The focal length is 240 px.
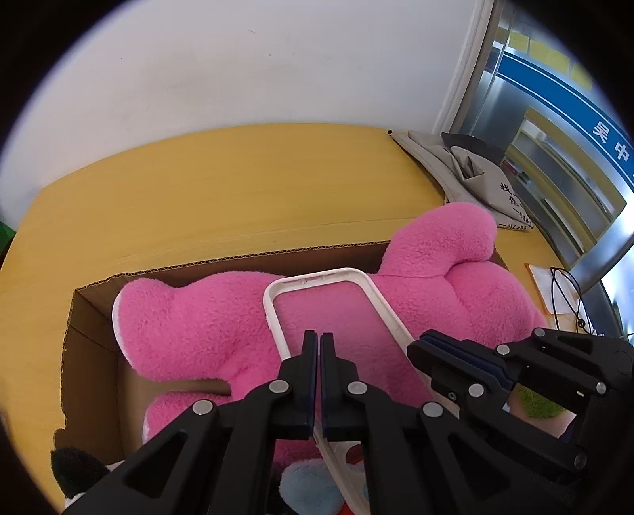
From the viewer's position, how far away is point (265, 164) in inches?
15.61

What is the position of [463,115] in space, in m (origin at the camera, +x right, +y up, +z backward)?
(0.480, 0.525, -0.569)

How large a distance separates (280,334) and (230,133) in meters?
0.523

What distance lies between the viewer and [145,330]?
11.1 centimetres

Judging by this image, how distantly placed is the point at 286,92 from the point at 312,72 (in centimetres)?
8.1

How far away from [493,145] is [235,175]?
0.771 meters

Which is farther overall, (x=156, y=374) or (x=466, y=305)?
(x=466, y=305)

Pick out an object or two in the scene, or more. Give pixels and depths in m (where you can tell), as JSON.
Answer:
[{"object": "cardboard box", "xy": [90, 316]}, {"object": "pink plush toy", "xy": [205, 320], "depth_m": 0.122}]

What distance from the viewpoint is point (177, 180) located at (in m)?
0.348

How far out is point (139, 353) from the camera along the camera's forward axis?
0.108m

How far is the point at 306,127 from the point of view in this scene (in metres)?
0.517

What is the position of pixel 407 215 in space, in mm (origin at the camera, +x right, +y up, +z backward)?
(143, 94, -366)

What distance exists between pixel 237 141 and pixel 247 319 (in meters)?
0.457

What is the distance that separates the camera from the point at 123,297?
11.3cm

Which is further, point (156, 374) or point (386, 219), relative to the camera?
point (386, 219)

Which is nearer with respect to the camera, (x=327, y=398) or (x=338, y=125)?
(x=327, y=398)

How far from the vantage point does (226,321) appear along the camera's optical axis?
12.5 centimetres

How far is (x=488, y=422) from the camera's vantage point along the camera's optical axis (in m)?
0.054
